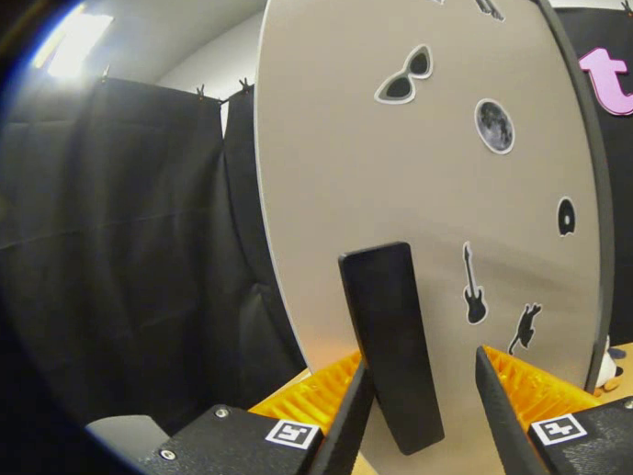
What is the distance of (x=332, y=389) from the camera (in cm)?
11.2

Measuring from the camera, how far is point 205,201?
1227mm

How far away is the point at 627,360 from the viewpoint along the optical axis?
438 millimetres

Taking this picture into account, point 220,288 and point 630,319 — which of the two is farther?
point 220,288

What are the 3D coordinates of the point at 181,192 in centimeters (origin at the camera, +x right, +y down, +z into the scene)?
(-57.4, -19.4, 114.5)

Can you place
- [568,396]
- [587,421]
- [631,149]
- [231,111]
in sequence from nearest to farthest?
[587,421] → [568,396] → [631,149] → [231,111]

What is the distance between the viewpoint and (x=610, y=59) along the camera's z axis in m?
0.416

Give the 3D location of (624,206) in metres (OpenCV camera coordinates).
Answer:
(0.832, -0.098, 0.503)

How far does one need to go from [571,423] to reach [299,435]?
0.080 m

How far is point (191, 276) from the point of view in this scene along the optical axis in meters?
1.112

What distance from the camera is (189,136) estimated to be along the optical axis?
3.941 feet

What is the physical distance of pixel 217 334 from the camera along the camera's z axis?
110.5 cm

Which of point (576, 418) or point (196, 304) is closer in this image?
point (576, 418)

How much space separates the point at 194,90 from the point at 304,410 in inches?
63.39

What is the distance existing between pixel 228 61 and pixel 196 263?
4.090ft

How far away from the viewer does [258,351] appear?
3.716 feet

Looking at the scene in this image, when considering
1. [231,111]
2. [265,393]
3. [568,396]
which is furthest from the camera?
[231,111]

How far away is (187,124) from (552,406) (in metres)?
1.465

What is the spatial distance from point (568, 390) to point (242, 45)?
189.8cm

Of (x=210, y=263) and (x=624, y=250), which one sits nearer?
(x=624, y=250)

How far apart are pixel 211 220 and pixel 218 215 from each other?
38 mm

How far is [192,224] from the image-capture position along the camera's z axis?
1162mm

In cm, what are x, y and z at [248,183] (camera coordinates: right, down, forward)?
(-29.6, -24.7, 122.8)
